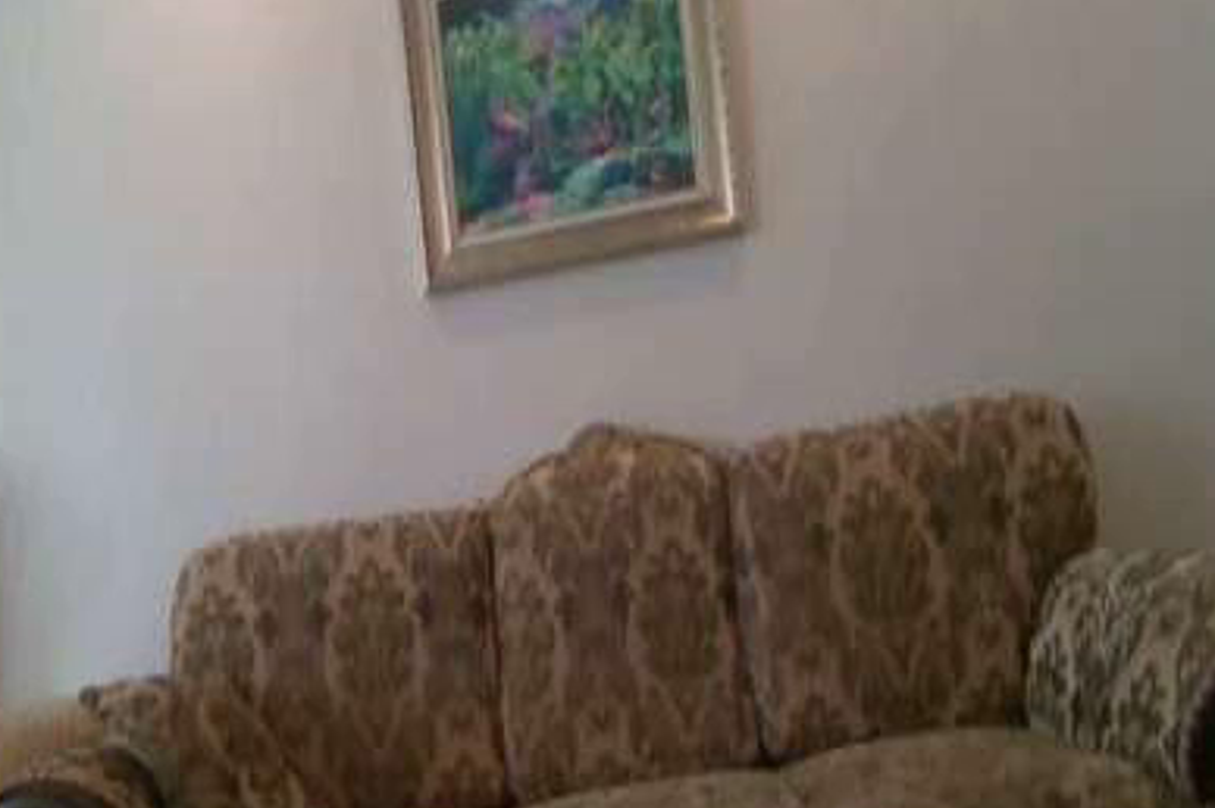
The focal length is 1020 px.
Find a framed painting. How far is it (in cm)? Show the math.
Pixel: (562, 42)
Edges: (414, 105), (726, 77)
Apparent size = √((726 - 414)² + (105 - 77)²) = 313 px
Real size ≈ 78.0 cm
Depth = focal length × real size / apparent size = 1020 × 78.0 / 313 = 254.2 cm
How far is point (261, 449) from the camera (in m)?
2.61
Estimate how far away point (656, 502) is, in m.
2.24
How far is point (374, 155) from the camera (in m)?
2.61
